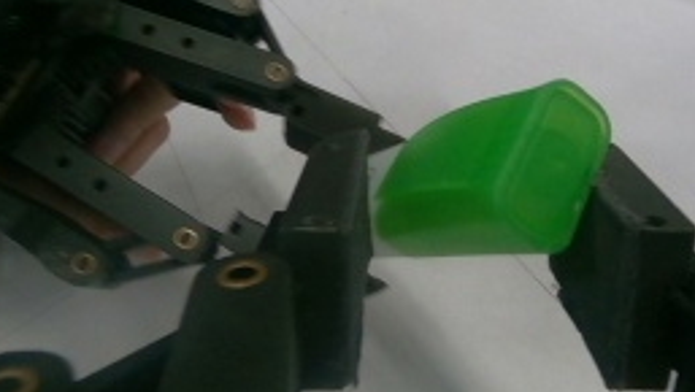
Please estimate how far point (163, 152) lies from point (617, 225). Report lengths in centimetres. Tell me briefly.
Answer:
28.0 centimeters
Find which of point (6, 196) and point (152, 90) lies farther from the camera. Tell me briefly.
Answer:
Point (152, 90) is more distant.
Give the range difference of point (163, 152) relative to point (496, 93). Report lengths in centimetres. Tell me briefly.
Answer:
Point (163, 152) sits 6.6 centimeters further back.
